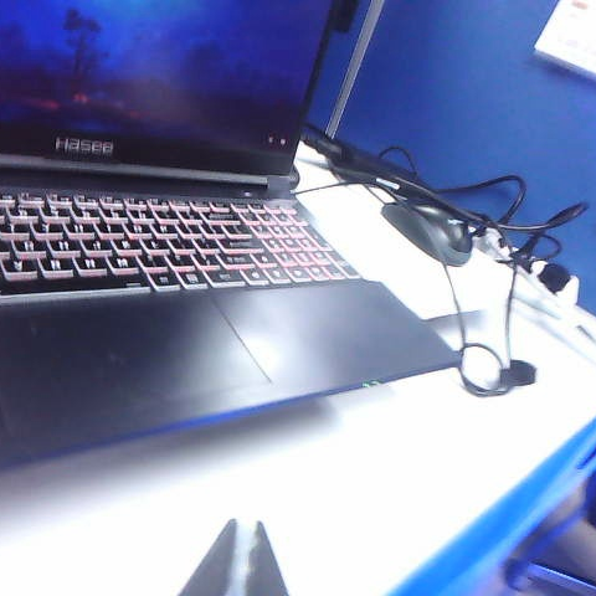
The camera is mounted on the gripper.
For the mouse at (428, 226), the width is 4.4 cm.
The distance between the camera and the mouse at (428, 226) comes out to 54.4 cm.
